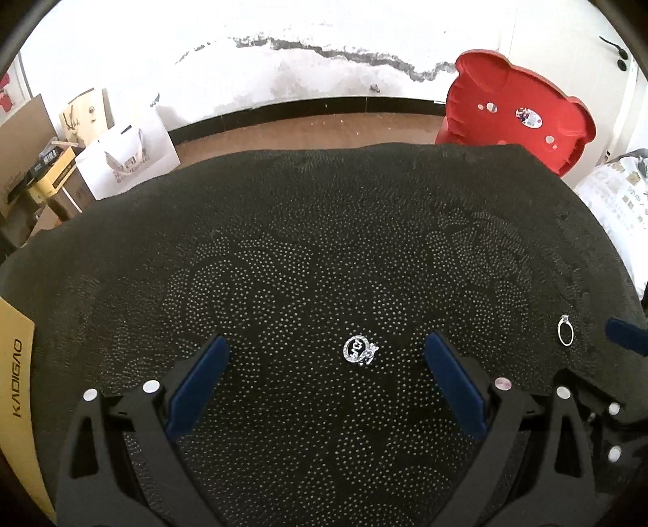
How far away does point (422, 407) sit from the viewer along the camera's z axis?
0.096 metres

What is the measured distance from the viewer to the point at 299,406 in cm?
9.9

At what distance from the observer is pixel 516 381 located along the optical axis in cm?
9.5

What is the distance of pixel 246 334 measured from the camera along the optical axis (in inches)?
4.65

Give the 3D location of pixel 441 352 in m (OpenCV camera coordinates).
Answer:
(0.050, 0.038, 0.093)

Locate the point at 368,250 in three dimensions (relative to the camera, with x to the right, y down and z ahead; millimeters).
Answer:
(26, -8, 146)

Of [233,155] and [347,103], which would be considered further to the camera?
[347,103]

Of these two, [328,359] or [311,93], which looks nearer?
[328,359]

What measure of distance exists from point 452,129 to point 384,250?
0.511m

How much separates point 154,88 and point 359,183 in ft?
4.586

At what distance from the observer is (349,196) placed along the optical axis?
0.170 m

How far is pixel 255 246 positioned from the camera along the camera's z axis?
0.484ft

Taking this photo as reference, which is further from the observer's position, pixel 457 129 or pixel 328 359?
pixel 457 129

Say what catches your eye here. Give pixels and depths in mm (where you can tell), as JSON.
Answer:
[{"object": "yellow box marked KADIGAO", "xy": [16, 389]}, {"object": "small sparkly silver brooch", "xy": [359, 351], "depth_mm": 113}, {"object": "black dotted cloth", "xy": [324, 243], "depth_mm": 148}]

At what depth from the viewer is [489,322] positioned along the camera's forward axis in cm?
11.6

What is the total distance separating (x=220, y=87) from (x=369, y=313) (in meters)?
1.355

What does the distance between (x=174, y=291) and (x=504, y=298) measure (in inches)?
8.00

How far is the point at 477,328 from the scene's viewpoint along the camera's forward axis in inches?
4.52
